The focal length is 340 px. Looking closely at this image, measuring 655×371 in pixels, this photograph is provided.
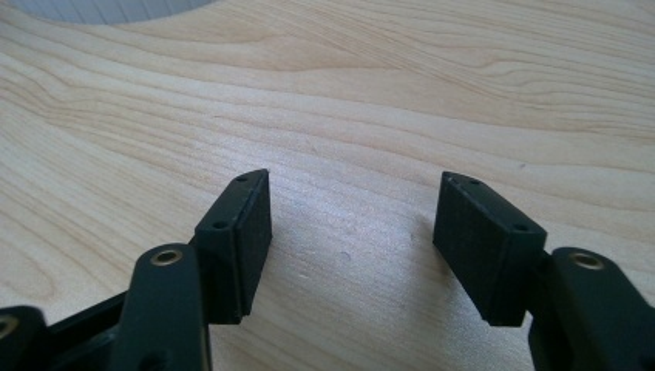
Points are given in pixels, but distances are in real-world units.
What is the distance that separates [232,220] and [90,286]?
2.54 inches

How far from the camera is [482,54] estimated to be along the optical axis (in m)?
0.151

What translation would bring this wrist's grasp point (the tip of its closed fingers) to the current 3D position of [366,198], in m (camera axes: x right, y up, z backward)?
(0.005, 0.002, -0.002)

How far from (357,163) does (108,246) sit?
8.6 cm

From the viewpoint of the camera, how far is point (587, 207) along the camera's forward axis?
114 millimetres

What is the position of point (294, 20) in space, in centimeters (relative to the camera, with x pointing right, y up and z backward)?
(-1.6, 7.9, -16.2)

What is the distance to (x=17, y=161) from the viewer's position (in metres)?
0.121

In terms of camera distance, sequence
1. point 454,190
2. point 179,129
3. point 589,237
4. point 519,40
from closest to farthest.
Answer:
point 454,190
point 589,237
point 179,129
point 519,40

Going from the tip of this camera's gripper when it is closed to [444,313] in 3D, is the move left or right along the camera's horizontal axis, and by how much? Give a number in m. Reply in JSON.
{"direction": "right", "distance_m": 0.025}

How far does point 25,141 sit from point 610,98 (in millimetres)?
233

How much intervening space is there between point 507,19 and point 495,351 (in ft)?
0.501

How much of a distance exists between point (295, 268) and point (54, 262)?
0.075 metres

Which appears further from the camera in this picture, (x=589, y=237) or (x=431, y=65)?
(x=431, y=65)

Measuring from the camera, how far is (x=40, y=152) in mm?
123

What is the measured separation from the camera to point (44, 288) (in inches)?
3.89

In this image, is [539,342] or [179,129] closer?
[539,342]

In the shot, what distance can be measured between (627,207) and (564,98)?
51 millimetres

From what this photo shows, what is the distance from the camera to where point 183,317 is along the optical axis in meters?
0.049

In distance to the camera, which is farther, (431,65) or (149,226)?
(431,65)

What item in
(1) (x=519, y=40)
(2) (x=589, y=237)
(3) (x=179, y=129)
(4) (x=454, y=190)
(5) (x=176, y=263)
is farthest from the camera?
(1) (x=519, y=40)

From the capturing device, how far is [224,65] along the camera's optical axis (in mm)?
146

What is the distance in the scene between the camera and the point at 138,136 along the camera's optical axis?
12.7 cm

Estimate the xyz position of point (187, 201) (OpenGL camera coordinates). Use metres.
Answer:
(-0.047, -0.006, -0.113)

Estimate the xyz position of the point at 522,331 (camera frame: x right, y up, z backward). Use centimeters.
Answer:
(5.5, -4.1, -9.3)

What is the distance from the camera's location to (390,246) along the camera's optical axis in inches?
4.19

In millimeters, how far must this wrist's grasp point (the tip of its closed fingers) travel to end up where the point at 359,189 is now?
7

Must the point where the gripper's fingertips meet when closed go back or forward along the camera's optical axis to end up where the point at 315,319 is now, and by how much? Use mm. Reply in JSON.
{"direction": "back", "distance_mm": 17}
